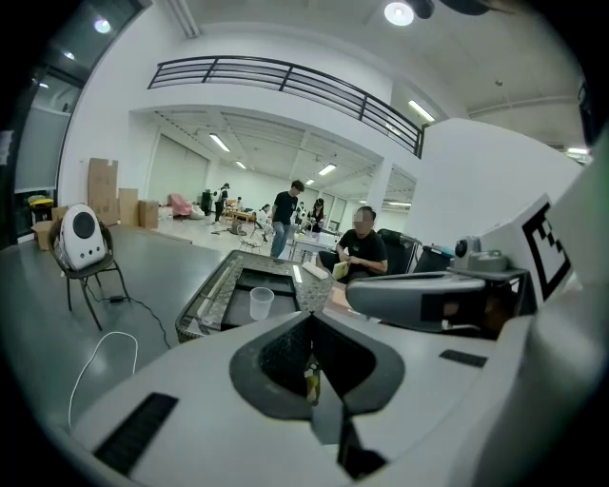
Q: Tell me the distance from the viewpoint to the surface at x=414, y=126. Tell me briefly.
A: I'd estimate 7.4 ft.
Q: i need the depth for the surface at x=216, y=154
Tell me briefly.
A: That's 14.8 ft.
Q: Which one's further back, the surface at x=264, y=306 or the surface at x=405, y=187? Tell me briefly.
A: The surface at x=405, y=187.
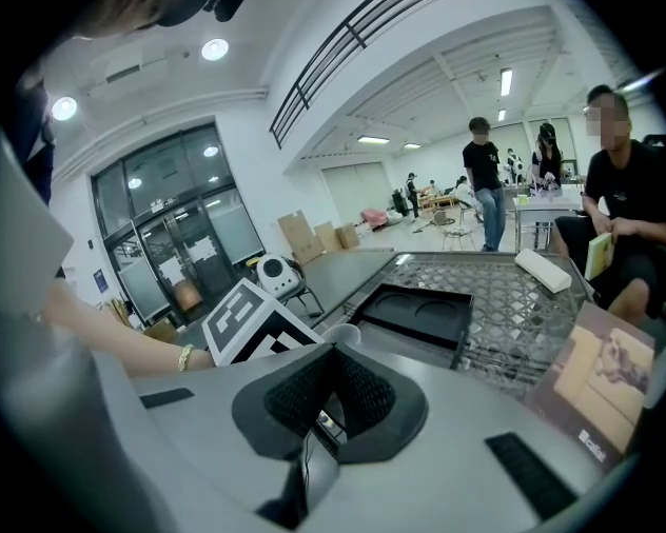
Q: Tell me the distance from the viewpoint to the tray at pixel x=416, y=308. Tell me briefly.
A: I'd estimate 1.0 ft.
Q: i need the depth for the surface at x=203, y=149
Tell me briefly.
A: That's 9.0 ft.
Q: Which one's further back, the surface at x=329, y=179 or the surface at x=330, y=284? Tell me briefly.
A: The surface at x=329, y=179.
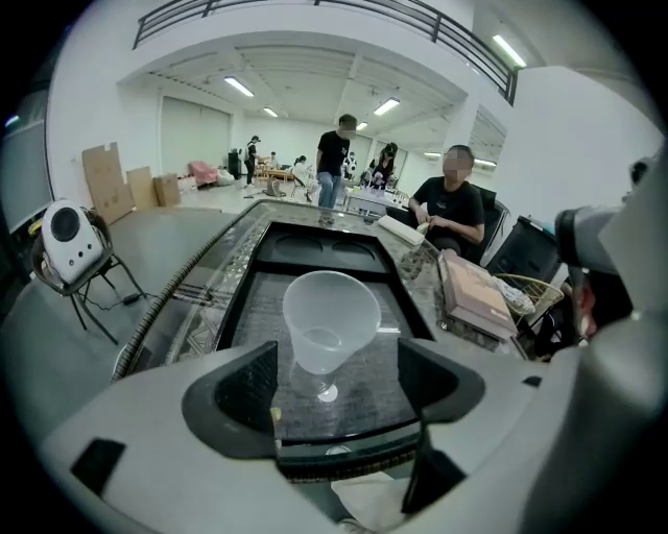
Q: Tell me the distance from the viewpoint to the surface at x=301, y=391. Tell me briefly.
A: I'd estimate 0.4 ft.
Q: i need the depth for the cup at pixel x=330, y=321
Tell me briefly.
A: That's 0.5 ft.
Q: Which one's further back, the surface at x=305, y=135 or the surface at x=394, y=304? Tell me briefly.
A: The surface at x=305, y=135.
